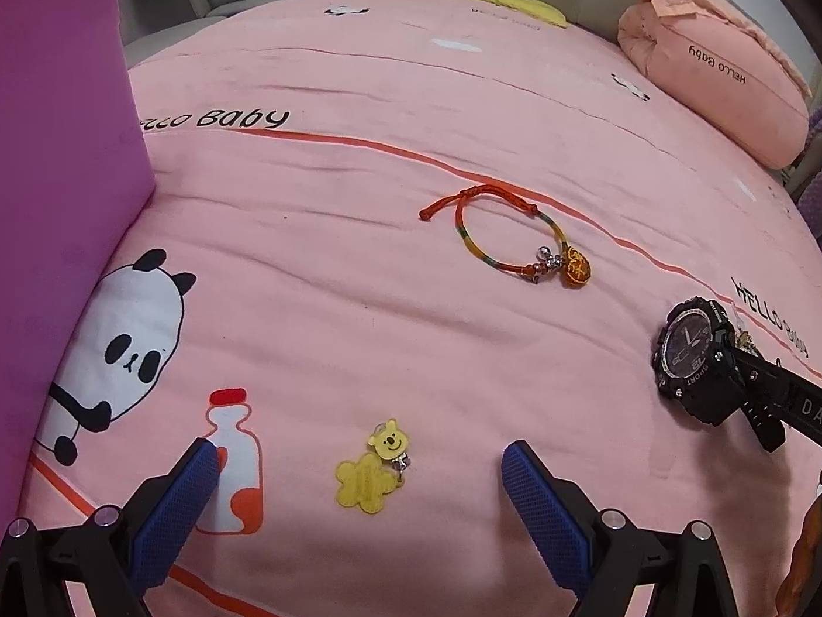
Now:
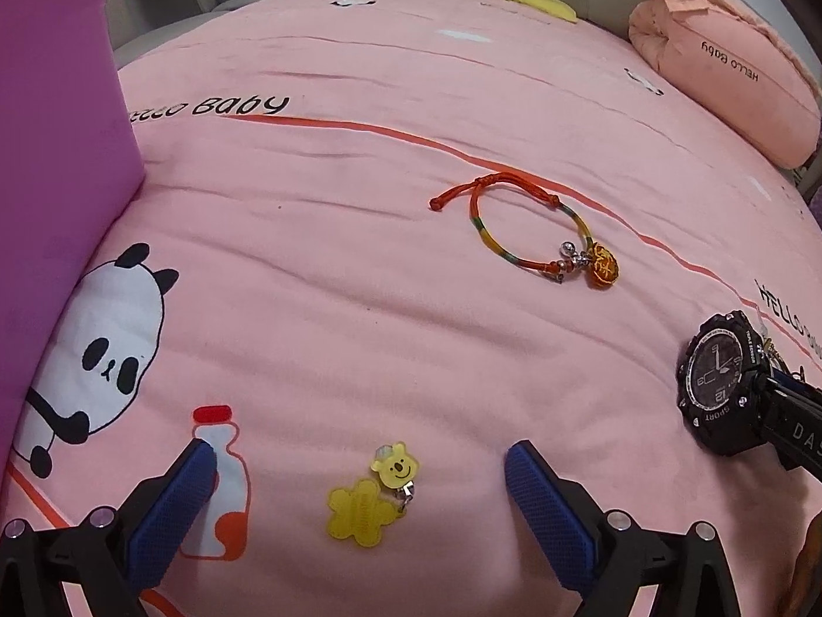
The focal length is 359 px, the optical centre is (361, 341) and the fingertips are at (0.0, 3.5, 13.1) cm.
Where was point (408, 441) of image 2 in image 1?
[401, 419]
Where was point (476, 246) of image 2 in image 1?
[461, 251]
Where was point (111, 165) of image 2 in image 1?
[123, 176]
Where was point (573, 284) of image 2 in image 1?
[548, 284]
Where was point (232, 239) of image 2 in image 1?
[243, 246]
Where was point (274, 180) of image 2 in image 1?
[279, 192]
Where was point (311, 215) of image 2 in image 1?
[313, 224]
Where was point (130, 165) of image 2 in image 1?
[142, 175]
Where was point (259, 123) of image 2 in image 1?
[261, 137]
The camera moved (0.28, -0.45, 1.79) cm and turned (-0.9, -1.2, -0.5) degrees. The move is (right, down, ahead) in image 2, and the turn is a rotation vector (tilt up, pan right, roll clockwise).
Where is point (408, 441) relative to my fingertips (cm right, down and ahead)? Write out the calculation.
Same point in image 1: (401, 419)
Lens distortion: small
Without the rotation = (401, 419) rotated by (0.9, 1.2, 0.5) degrees = (408, 414)
Parallax in y = 414 - 441 = -27 px
Pixels from centre = 414 - 341 = 73 px
Depth = (focal length × move down - pixels from centre × move ahead) / parallax = (359 × (-0.45) - 73 × 1.79) / (-27) = (-161.55 - 130.67) / (-27) = -292.22 / (-27) = 10.8 cm
Right of the camera = (x - centre x) × depth / focal length = (408 - 361) × 10.8 / 359 = 1.4 cm
Down from the camera = (y - centre y) × depth / focal length = (441 - 341) × 10.8 / 359 = 3.0 cm
Offset = (right, down, depth) - fingertips = (1.4, 3.0, 10.8) - (0.0, 3.5, 13.1) = (1.4, -0.5, -2.3) cm
If I closed now, would that point be between the fingertips? yes
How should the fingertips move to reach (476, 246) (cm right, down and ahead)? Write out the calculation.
Same point in image 1: (461, 251)
Lens distortion: small
Without the rotation = (461, 251) rotated by (0.9, 1.2, 0.5) degrees = (470, 245)
Parallax in x = 470 - 476 = -6 px, too small to triangulate
Depth ≈ 14.5 cm
Right of the camera ≈ 5.0 cm
Down from the camera ≈ -4.1 cm
Offset = (right, down, depth) - fingertips = (5.0, -4.1, 14.5) - (0.0, 3.5, 13.1) = (5.0, -7.6, 1.4) cm
If I closed now, would that point be between the fingertips? no
